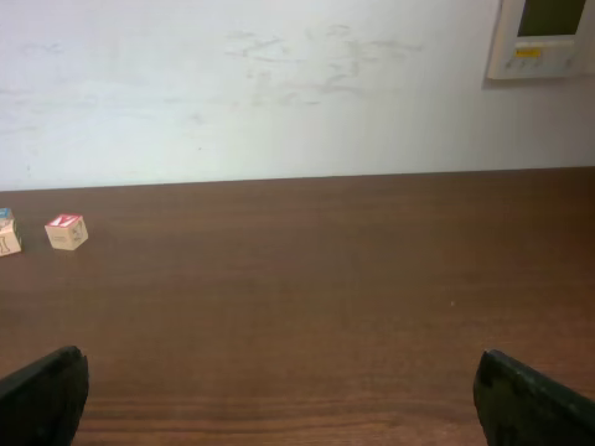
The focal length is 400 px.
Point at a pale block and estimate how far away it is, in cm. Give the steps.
Location: (66, 229)
Edges: (66, 214), (66, 249)
Size in the image = 249 - 214 = 35 px
Real size ≈ 4.1 cm
Distance from the camera = focal length × real size / size in the image = 400 × 4.1 / 35 = 46.9 cm
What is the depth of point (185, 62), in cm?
54.9
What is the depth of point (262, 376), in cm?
30.5
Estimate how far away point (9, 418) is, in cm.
6.9
